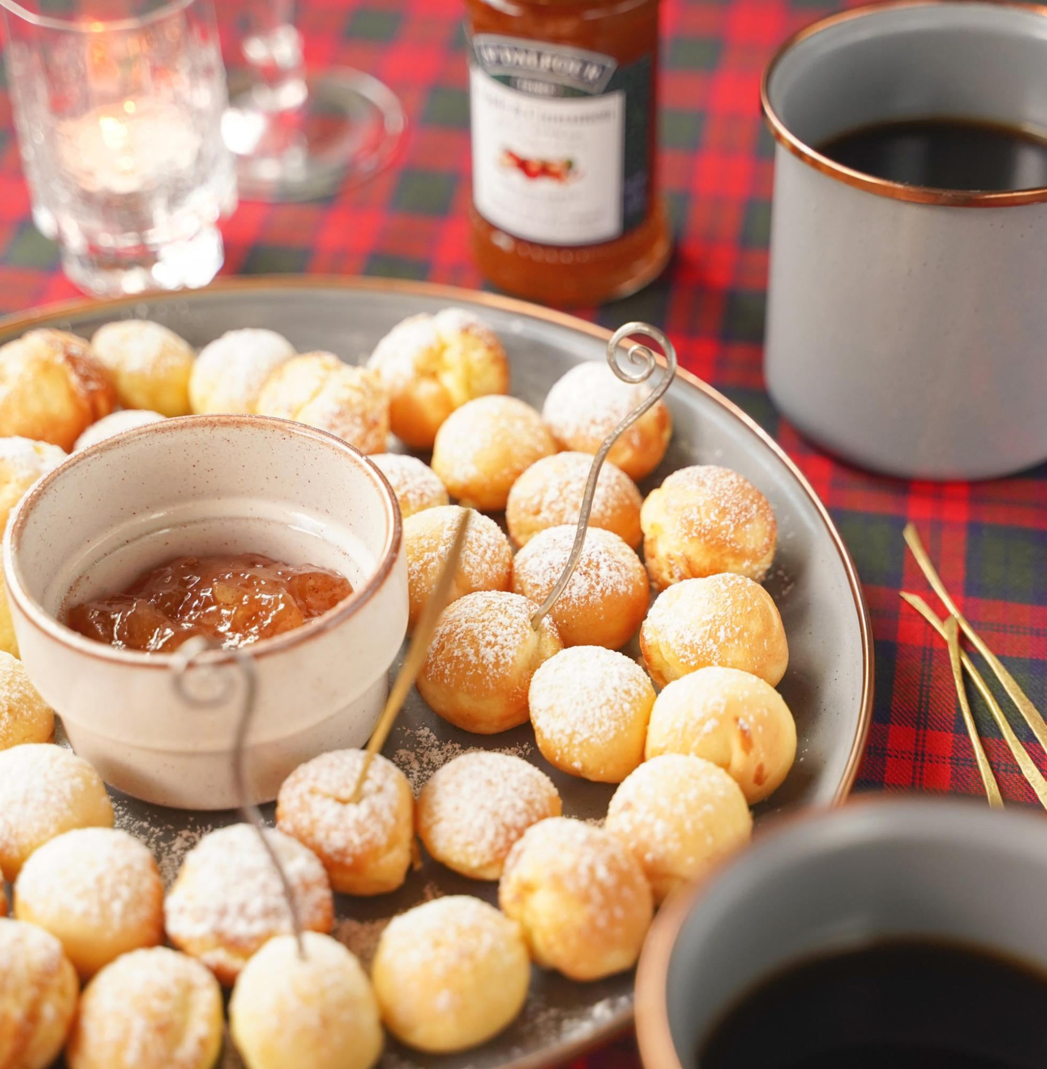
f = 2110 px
The curled wire pick at x=212, y=699 lies at a distance from the powdered sugar doughnut ball at x=242, y=897 of about 5 centimetres.
For the powdered sugar doughnut ball at x=242, y=897 versus the jam jar label at x=559, y=141, the deeper object is the jam jar label.
Side to side, the width of the jam jar label at x=559, y=141 is about 6 centimetres.
Seen from the camera, the curled wire pick at x=212, y=699 lies at a depth of 49 centimetres.
Edge to edge, the powdered sugar doughnut ball at x=242, y=897 spans 4 centimetres.
